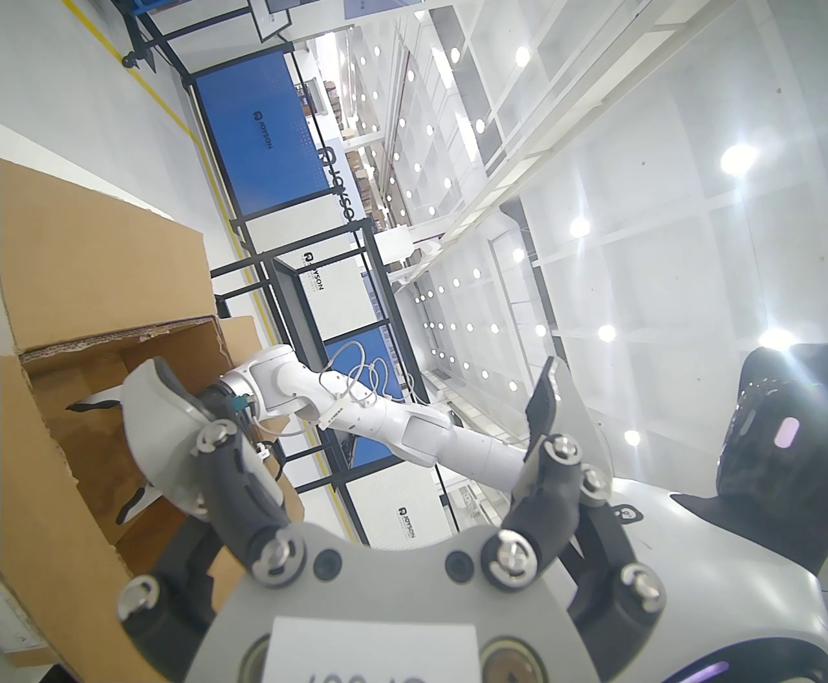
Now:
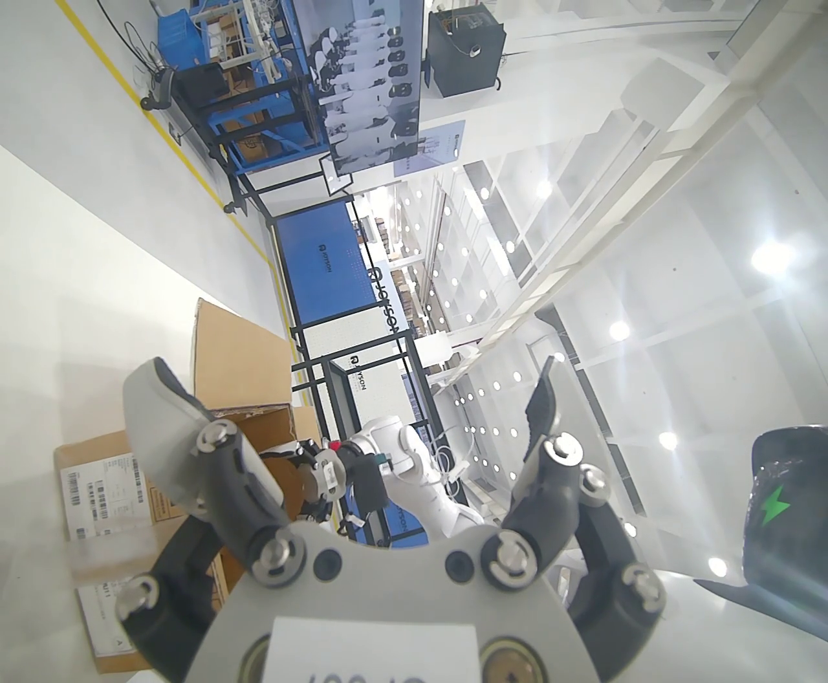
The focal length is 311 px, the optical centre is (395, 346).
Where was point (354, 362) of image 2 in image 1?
[308, 259]
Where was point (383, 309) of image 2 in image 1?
[338, 198]
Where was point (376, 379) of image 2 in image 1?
[334, 278]
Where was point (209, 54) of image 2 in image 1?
out of view
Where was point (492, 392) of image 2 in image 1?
[452, 289]
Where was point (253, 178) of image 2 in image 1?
[158, 18]
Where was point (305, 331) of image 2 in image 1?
[248, 224]
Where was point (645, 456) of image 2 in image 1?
[584, 348]
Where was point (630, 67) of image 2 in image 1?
out of view
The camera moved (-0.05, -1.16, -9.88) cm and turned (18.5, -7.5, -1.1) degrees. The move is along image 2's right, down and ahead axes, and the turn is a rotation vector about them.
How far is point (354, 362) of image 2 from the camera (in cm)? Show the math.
Same point in image 1: (308, 259)
Lens distortion: small
Corrected for the turn = (308, 259) rotated by (-18.5, 7.5, 1.1) degrees = (354, 361)
Disparity in y = 361 - 362 = -1 px, too small to triangulate
Depth ≈ 348.2 cm
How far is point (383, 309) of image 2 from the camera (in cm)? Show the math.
Same point in image 1: (338, 198)
Lens distortion: small
Corrected for the turn = (338, 198) rotated by (-18.5, 7.5, 1.1) degrees = (385, 309)
Disparity in x = 385 - 383 = 2 px, too small to triangulate
Depth ≈ 365.8 cm
